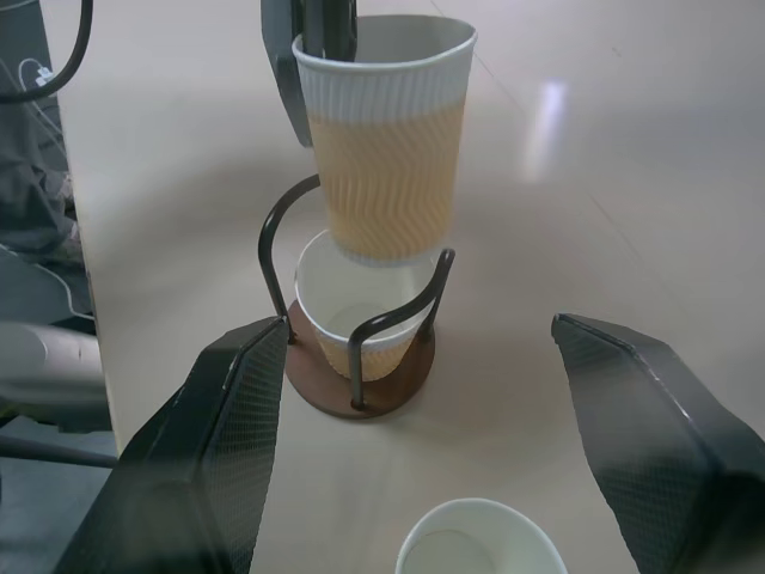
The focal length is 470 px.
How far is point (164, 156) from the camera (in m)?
0.400
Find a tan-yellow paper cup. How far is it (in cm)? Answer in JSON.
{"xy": [384, 108], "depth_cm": 15.1}
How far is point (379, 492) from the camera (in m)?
0.280
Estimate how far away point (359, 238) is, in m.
0.194
